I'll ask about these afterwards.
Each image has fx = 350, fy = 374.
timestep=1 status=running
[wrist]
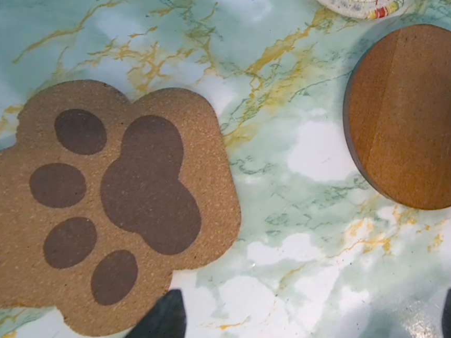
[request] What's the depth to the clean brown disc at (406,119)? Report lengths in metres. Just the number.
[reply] 0.197
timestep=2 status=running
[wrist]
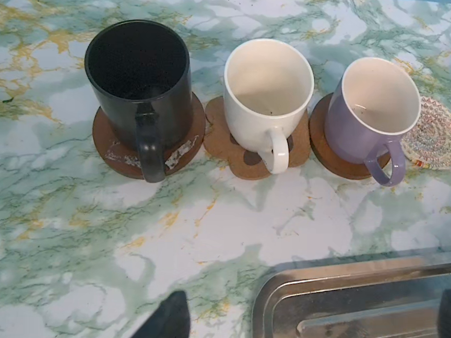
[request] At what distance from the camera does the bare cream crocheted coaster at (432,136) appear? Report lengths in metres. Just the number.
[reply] 0.411
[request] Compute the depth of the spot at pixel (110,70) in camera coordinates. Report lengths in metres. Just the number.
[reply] 0.349
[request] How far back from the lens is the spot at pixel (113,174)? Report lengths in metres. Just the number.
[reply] 0.390
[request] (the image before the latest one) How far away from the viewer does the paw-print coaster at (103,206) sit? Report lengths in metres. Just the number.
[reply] 0.203
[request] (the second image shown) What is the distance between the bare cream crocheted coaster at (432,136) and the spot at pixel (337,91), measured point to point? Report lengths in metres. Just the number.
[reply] 0.174
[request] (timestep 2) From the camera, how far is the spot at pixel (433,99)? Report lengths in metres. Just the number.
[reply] 0.432
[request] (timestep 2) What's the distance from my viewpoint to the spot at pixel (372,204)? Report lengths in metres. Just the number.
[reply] 0.387
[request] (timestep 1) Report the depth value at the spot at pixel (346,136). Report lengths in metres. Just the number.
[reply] 0.202
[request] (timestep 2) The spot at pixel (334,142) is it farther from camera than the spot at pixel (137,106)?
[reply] yep
